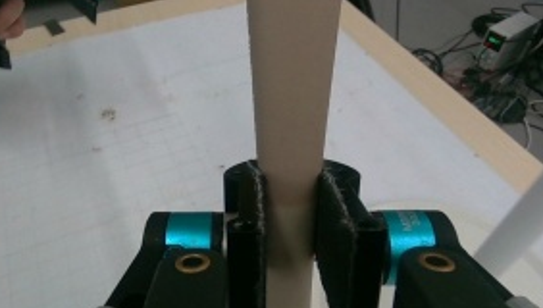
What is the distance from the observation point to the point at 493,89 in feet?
5.13

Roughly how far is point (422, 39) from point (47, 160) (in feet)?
5.62

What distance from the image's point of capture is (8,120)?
0.46 meters

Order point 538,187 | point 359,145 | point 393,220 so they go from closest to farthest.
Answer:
1. point 393,220
2. point 538,187
3. point 359,145

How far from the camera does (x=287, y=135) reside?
8.8 cm

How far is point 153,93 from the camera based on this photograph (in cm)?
49.9

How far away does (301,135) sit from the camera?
3.47 inches

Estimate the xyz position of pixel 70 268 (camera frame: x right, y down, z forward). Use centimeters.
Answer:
(-17.1, 9.7, 33.6)

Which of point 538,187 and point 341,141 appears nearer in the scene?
point 538,187

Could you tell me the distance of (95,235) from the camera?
1.182ft

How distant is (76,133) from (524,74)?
164.3 centimetres

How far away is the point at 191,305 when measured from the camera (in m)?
0.06

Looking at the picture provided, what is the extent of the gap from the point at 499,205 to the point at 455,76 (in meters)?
1.39

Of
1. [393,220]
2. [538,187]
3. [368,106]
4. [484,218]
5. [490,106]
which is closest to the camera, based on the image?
[393,220]

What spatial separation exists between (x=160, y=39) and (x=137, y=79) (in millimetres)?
93

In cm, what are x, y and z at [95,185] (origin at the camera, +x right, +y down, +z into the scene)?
(-17.4, 3.1, 40.0)

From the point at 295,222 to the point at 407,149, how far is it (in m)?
0.37

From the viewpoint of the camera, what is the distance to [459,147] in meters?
0.45

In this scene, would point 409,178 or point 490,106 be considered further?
point 490,106

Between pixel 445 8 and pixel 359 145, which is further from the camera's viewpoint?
pixel 445 8

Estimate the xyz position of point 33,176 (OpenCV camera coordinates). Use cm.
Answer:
(-24.0, 2.2, 40.4)

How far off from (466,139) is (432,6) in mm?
1764

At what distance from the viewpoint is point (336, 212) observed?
85 mm
